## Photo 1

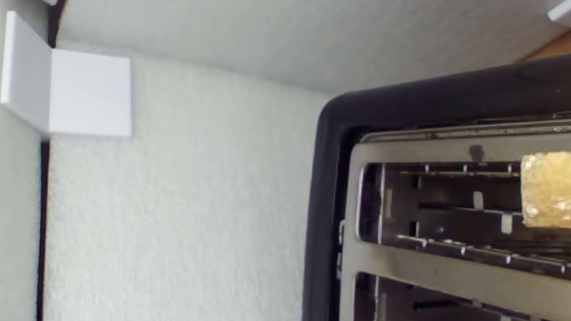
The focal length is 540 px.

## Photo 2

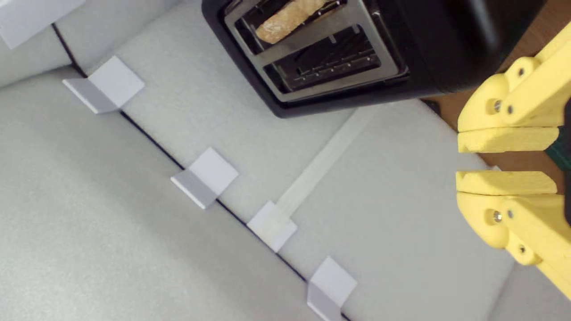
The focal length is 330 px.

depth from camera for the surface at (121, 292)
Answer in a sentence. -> Relative to the camera, the surface at (121, 292) sits at a depth of 35.3 cm.
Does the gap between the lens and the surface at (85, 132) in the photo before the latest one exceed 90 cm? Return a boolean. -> false
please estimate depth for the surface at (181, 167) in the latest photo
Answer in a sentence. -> The camera depth at the surface at (181, 167) in the latest photo is 56.0 cm.
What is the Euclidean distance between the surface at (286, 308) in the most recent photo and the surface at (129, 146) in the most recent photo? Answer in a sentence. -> The distance of the surface at (286, 308) in the most recent photo from the surface at (129, 146) in the most recent photo is about 33.6 cm.
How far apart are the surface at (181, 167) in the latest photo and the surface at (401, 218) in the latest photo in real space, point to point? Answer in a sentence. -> In the real scene, the surface at (181, 167) in the latest photo and the surface at (401, 218) in the latest photo are separated by 41.4 cm, point to point.
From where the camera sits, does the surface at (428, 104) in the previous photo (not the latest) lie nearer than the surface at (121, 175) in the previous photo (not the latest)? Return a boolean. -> true
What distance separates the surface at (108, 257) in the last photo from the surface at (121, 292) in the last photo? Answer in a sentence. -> From the surface at (108, 257) in the last photo to the surface at (121, 292) in the last photo it is 4.3 cm.
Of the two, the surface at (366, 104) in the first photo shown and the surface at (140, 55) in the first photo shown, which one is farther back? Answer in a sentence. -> Ranking the surface at (366, 104) in the first photo shown and the surface at (140, 55) in the first photo shown by depth, the farther comes out as the surface at (140, 55) in the first photo shown.
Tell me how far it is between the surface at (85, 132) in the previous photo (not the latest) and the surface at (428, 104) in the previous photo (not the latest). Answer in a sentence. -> The vector from the surface at (85, 132) in the previous photo (not the latest) to the surface at (428, 104) in the previous photo (not the latest) has a length of 27.0 cm.
